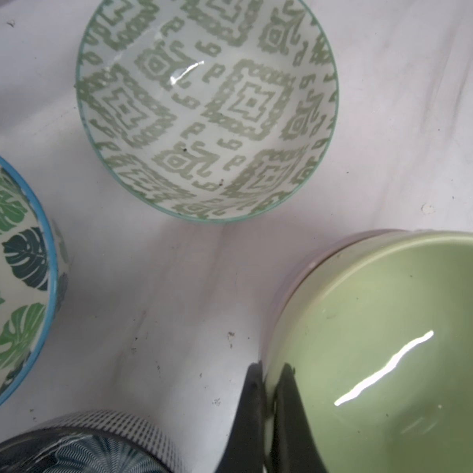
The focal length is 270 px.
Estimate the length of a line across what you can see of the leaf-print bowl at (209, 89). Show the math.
Real span: about 11.6 cm
Edges: (79, 110), (336, 110)
Span in pixels = 336 - 79 = 257 px
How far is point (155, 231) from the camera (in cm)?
16.9
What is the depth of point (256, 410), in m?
0.07
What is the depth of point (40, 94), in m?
0.17
